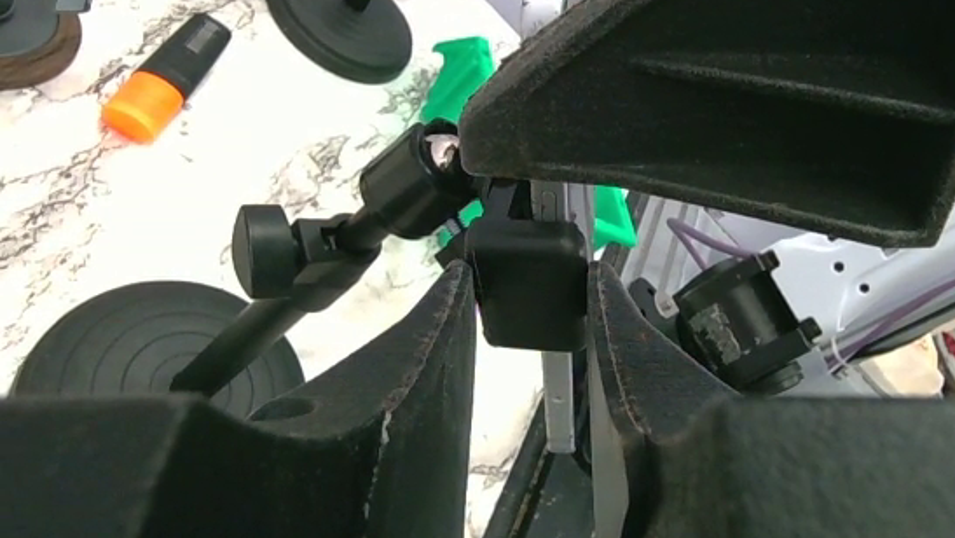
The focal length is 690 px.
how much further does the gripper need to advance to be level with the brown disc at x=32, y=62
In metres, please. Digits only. 0.172
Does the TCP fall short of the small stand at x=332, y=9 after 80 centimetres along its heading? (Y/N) N
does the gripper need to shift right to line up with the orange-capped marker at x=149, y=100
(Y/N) N
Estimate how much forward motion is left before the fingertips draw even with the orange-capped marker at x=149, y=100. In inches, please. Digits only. 6.9
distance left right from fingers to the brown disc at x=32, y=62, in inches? 9.6 left
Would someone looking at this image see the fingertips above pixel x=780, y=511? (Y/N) Y
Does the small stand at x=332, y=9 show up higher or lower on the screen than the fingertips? higher
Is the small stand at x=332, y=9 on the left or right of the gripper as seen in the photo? left
